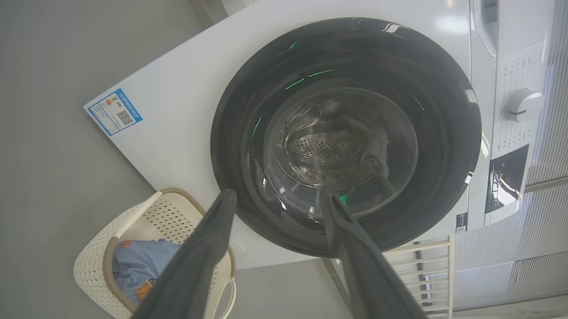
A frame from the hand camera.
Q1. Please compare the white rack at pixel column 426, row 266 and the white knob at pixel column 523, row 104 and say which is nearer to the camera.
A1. I'd say the white knob.

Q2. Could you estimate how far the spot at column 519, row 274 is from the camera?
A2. The camera is 177.8 cm from the spot at column 519, row 274.

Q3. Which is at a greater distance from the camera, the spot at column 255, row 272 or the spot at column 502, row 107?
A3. My answer is the spot at column 255, row 272.

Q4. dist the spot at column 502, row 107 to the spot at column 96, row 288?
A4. About 67.2 cm, straight-line.

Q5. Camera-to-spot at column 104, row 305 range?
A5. Maybe 30.5 cm.

